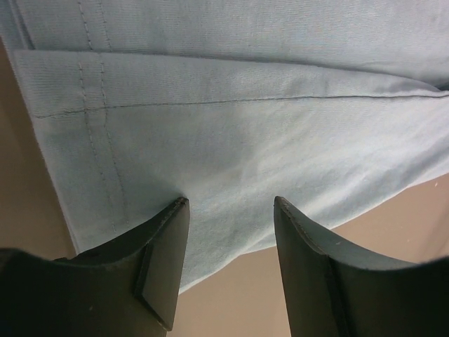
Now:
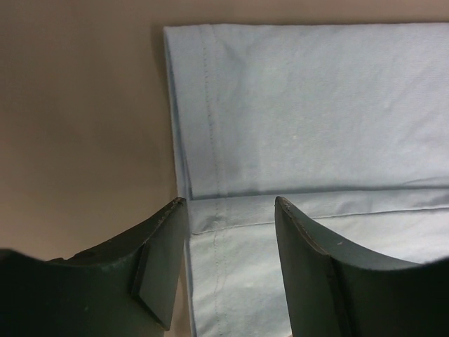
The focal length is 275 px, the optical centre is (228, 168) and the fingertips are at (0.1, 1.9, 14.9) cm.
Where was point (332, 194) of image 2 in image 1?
[278, 65]
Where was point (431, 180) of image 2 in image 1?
[389, 65]
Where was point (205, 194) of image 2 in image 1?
[62, 43]
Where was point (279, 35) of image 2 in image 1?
out of view
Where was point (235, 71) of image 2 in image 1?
out of view
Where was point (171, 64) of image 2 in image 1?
out of view
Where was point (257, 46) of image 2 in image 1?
out of view
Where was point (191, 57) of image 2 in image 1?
out of view
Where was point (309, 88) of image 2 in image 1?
out of view
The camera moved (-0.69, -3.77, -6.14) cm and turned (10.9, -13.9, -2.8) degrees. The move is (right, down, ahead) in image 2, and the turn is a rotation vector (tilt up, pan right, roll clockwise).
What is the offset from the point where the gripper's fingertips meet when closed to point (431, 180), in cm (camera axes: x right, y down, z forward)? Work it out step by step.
Match in image 1: (389, 65)
Lens distortion: small
Without the rotation = (389, 65) rotated by (-10.9, 13.9, 2.8) degrees = (487, 118)
Shift in y = 118 - 180 = -62 px
Pixels from centre = 118 - 168 = -50 px
Depth = (focal length * move down - pixels from centre * move ahead) / shift = (275 * (-3.77) - (-50) * (-6.14)) / (-62) = (-1036.75 - 307) / (-62) = -1343.75 / (-62) = 21.7 cm
Right of the camera: about 16.3 cm
Down from the camera: about 0.9 cm
From the fingertips = (right, down, depth) - fingertips = (16.3, 0.9, 21.7) - (0.1, 1.9, 14.9) = (16.2, -1.0, 6.8) cm
Would the fingertips close on that exact spot? no
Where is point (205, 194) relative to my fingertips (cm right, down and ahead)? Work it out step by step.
Match in image 1: (62, 43)
Lens distortion: small
Without the rotation = (62, 43) rotated by (-10.9, 13.9, 2.8) degrees = (154, 106)
Shift in y = 106 - 194 = -88 px
Pixels from centre = 106 - 168 = -62 px
Depth = (focal length * move down - pixels from centre * move ahead) / shift = (275 * (-3.77) - (-62) * (-6.14)) / (-88) = (-1036.75 - 380.68) / (-88) = -1417.43 / (-88) = 16.1 cm
Right of the camera = (x - centre x) * depth / focal length = (205 - 228) * 16.1 / 275 = -1.3 cm
Down from the camera = (y - centre y) * depth / focal length = (194 - 168) * 16.1 / 275 = 1.5 cm
From the fingertips = (right, down, depth) - fingertips = (-1.3, 1.5, 16.1) - (0.1, 1.9, 14.9) = (-1.4, -0.4, 1.2) cm
Would the fingertips close on that exact spot? maybe
